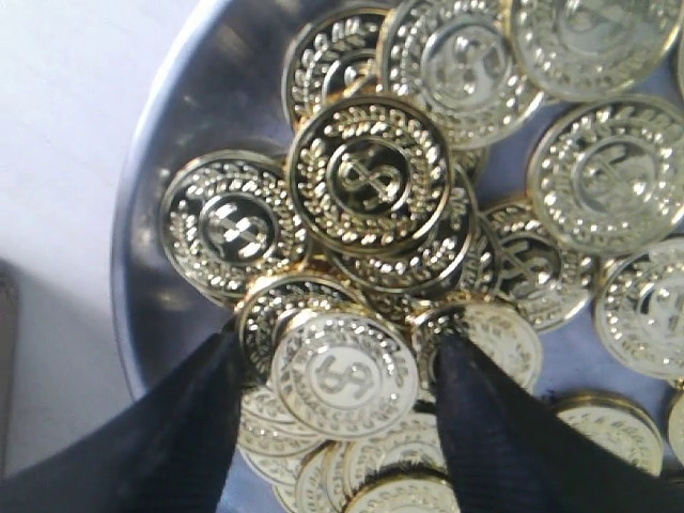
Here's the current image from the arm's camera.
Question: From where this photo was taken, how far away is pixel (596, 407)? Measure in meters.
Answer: The depth is 0.128m.

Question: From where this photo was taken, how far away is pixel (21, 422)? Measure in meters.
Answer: The depth is 0.154m.

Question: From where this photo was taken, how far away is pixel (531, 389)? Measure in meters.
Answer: The depth is 0.126m.

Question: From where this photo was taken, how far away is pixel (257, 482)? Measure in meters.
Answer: The depth is 0.140m.

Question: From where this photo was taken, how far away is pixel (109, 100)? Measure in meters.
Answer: The depth is 0.120m.

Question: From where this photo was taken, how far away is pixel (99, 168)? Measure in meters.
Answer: The depth is 0.126m.

